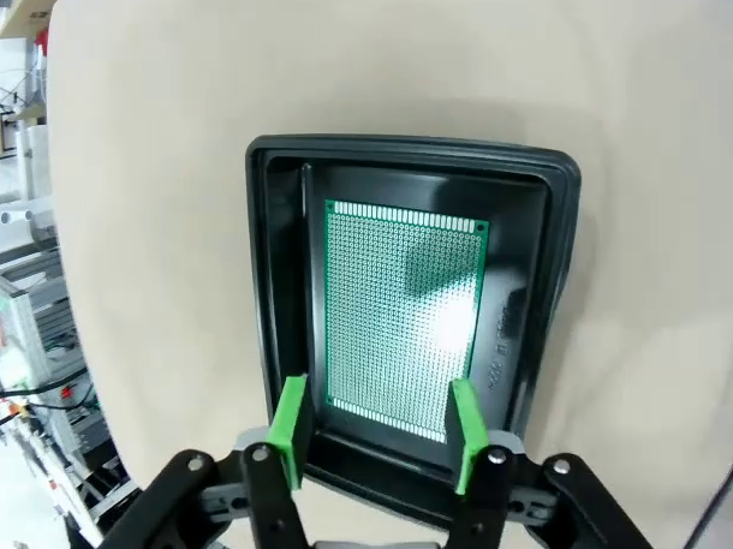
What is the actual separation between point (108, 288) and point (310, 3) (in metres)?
0.30

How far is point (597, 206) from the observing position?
15.2 cm

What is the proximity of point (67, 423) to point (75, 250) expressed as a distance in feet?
4.07

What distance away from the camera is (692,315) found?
0.14 meters

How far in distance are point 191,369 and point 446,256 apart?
22.6 cm

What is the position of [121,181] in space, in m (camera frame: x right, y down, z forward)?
(-0.189, -0.072, 0.291)

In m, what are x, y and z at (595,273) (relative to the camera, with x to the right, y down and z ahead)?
(0.094, -0.001, 0.160)

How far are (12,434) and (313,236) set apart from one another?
7.474 feet

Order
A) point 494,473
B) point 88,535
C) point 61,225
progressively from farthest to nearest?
1. point 88,535
2. point 61,225
3. point 494,473

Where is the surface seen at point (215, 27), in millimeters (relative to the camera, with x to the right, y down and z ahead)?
(-88, -145, 212)

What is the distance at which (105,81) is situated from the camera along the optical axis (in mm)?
274

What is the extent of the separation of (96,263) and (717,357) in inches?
17.87

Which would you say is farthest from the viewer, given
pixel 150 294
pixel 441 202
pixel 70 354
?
pixel 70 354

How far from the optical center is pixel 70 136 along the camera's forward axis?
1.049 feet

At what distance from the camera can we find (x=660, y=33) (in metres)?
0.12

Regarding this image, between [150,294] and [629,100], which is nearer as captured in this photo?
[629,100]

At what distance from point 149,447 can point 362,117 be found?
16.19 inches

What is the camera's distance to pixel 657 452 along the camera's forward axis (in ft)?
0.54

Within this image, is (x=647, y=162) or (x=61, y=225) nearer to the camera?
(x=647, y=162)

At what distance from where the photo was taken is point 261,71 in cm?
20.7

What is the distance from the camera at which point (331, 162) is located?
19.9cm

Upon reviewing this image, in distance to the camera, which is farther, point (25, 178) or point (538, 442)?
point (25, 178)

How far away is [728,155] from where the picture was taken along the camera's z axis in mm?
119
